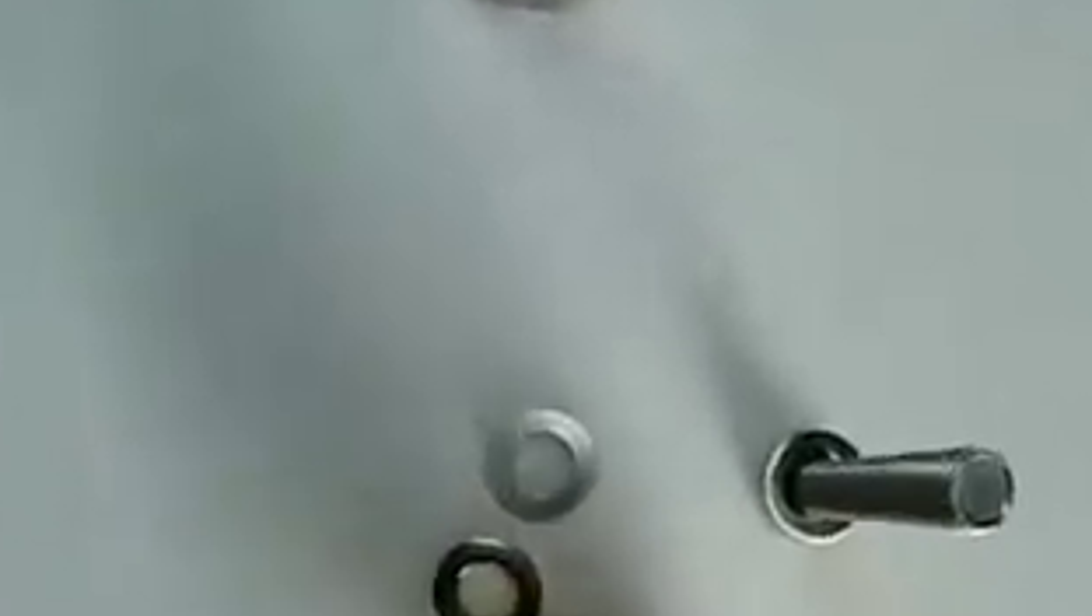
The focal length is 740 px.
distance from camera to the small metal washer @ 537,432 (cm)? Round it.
13 cm.
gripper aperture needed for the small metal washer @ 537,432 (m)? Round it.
0.02 m.
